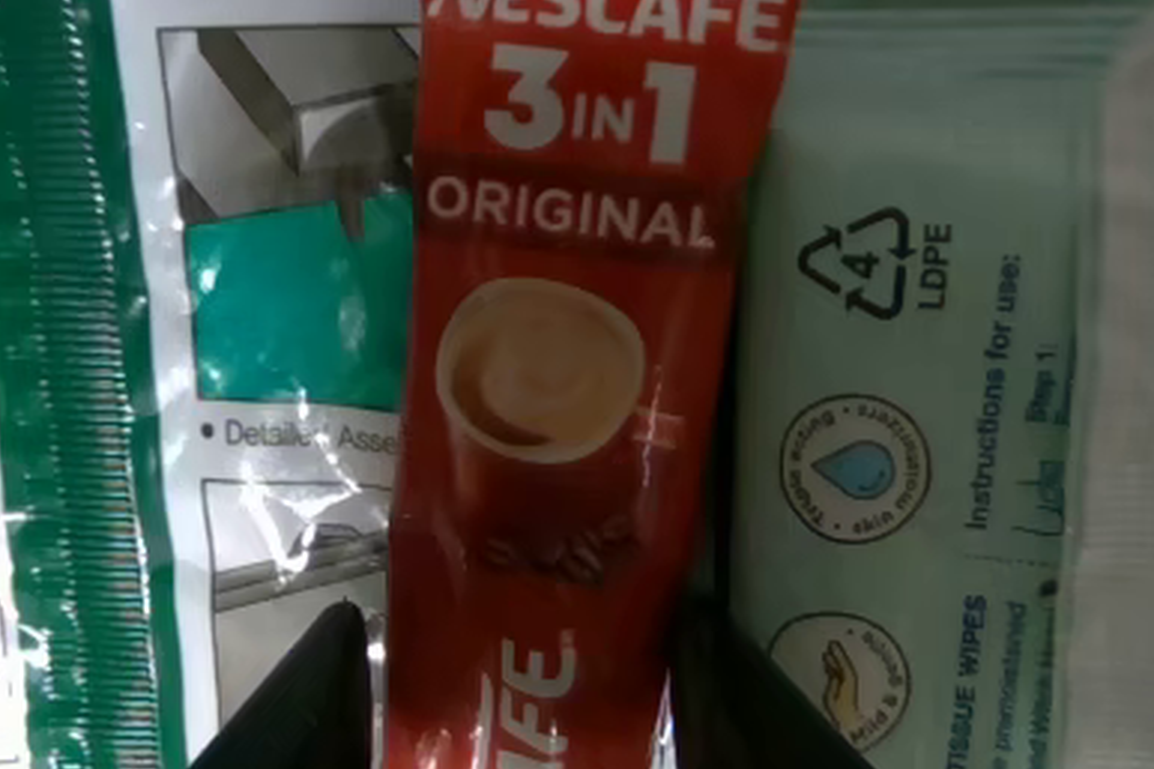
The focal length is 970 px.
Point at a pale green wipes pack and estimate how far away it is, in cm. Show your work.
Pixel: (937, 124)
Opposite edges: (741, 387), (1064, 426)
Size in pixels = sqrt((1064 - 741)^2 + (426 - 387)^2) = 325 px
Real size ≈ 2.6 cm
Distance = focal length * real size / size in pixels = 970 * 2.6 / 325 = 7.8 cm
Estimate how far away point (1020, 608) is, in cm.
8.0
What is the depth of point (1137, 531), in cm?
7.7
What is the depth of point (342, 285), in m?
0.096
